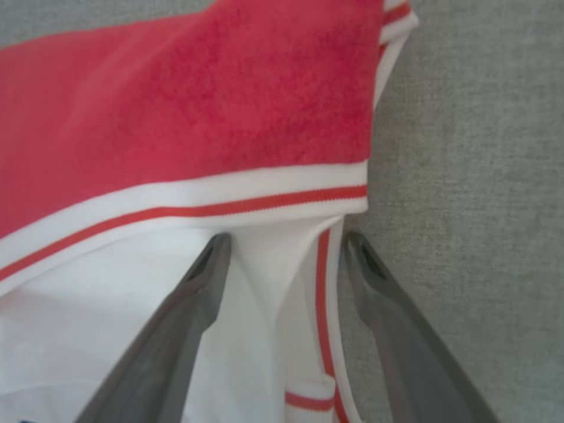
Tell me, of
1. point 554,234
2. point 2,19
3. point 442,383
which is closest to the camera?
point 442,383

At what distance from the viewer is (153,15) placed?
101 mm

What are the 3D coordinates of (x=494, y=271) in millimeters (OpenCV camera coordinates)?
(63, 18, 82)

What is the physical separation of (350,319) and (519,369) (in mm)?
54

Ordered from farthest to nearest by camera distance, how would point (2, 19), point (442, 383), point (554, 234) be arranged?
point (2, 19) > point (554, 234) > point (442, 383)

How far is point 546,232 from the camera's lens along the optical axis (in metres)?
0.077

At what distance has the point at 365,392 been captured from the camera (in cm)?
9.8

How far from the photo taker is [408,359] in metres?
0.063

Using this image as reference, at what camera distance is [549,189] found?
0.246 feet

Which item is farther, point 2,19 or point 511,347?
point 2,19

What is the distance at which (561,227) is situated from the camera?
75 millimetres

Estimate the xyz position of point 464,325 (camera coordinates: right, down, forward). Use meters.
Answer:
(0.057, 0.036, 0.087)

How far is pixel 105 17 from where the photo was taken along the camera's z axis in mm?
107

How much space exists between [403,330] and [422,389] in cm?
1.3

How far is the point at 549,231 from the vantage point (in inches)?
3.01

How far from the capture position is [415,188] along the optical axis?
85 millimetres

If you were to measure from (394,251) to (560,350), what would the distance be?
0.057m

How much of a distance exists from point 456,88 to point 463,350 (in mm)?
80

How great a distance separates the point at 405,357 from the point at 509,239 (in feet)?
0.157

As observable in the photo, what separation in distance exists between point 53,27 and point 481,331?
191 millimetres

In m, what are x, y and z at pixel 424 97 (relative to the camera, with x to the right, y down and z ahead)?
(0.041, -0.032, 0.080)

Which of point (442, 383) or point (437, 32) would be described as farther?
point (437, 32)
